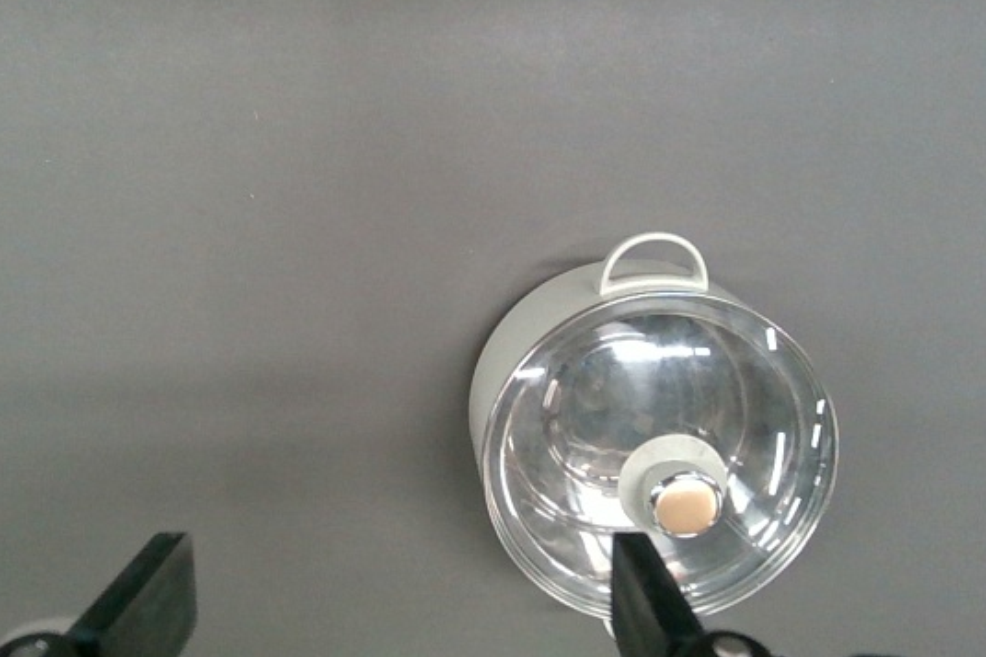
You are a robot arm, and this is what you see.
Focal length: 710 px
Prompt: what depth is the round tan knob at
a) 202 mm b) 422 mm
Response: b

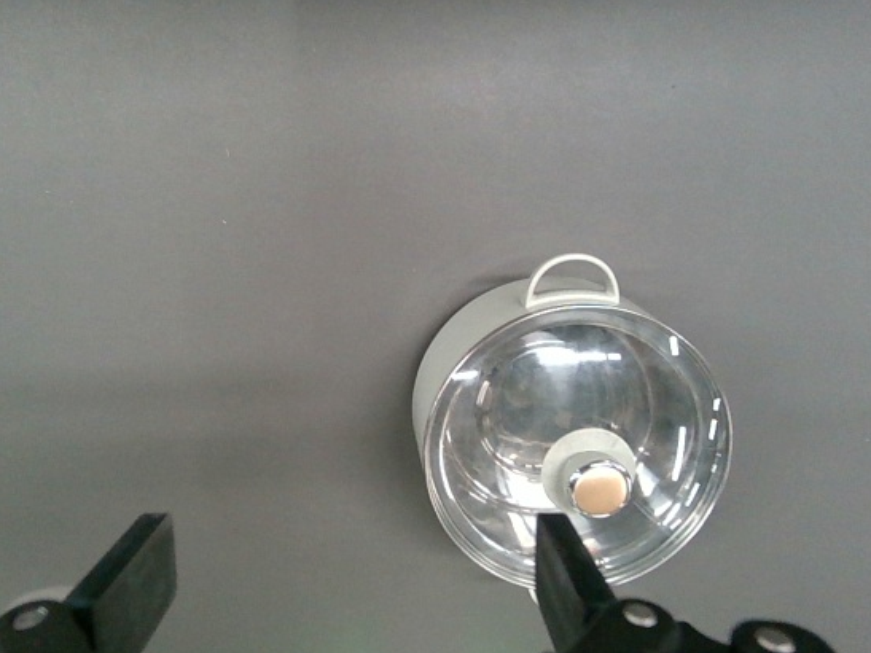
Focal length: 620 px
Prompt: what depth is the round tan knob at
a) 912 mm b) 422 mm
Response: b

